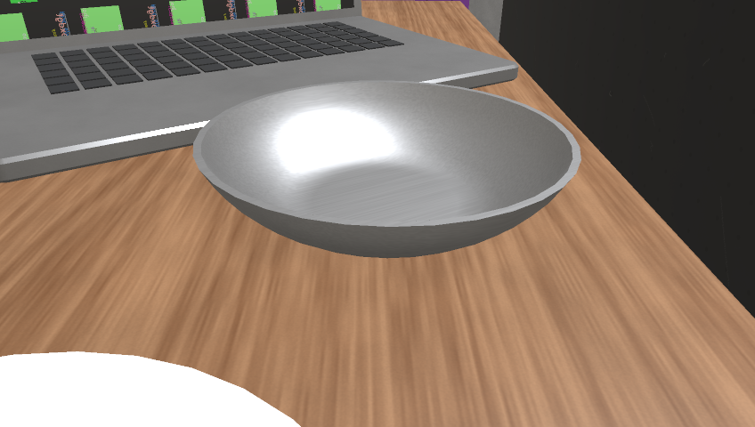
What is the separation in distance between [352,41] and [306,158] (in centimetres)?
23.6

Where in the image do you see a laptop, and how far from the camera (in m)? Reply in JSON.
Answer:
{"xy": [187, 69], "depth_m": 0.393}

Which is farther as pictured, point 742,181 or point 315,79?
point 315,79

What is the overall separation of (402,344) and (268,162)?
0.120 meters

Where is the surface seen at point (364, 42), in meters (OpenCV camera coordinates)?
(-0.011, -0.143, 0.474)

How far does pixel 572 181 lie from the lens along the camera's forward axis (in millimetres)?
273

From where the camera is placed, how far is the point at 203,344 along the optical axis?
0.171m

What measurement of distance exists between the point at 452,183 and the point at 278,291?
10.3cm

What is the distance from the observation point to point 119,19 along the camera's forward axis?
46.6 cm

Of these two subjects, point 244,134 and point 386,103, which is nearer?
point 244,134

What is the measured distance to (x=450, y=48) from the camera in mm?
462

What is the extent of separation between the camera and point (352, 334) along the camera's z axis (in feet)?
0.578

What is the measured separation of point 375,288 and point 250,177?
0.262 feet

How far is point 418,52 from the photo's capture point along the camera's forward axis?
0.450 metres

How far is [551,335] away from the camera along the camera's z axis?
176mm

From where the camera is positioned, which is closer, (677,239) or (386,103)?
(677,239)

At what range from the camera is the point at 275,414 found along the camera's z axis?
0.121 m

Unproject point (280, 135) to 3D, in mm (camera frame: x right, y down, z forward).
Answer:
(-46, -37, 270)
